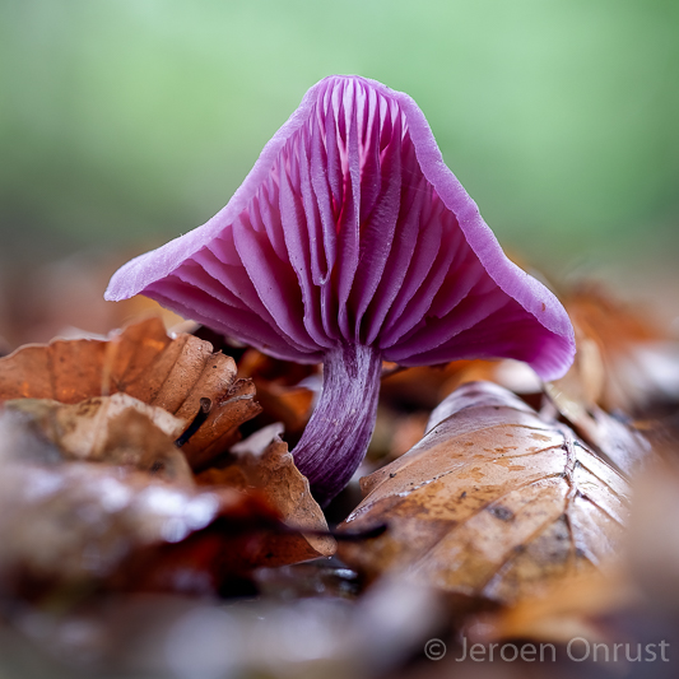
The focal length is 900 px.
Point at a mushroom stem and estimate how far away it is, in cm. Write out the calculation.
Position in the image: (340, 419)
Opposite edges: (317, 500), (362, 345)
Size in the image = sqrt((362 - 317)^2 + (500 - 345)^2) = 161 px
Physical size ≈ 1.7 cm
Distance = focal length * physical size / size in the image = 900 * 1.7 / 161 = 9.5 cm
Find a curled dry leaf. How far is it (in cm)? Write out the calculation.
Position in the image: (489, 502)
Opposite edges: (344, 522), (627, 489)
Size in the image = sqrt((627 - 344)^2 + (522 - 489)^2) = 285 px
Physical size ≈ 2.3 cm
Distance = focal length * physical size / size in the image = 900 * 2.3 / 285 = 7.3 cm
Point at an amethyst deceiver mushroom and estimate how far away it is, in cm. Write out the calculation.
Position in the image: (354, 266)
Opposite edges: (209, 221), (572, 339)
Size in the image = sqrt((572 - 209)^2 + (339 - 221)^2) = 382 px
Physical size ≈ 3.8 cm
Distance = focal length * physical size / size in the image = 900 * 3.8 / 382 = 9.0 cm
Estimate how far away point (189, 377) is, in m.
0.085
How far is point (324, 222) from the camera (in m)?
0.087
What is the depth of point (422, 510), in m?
0.072
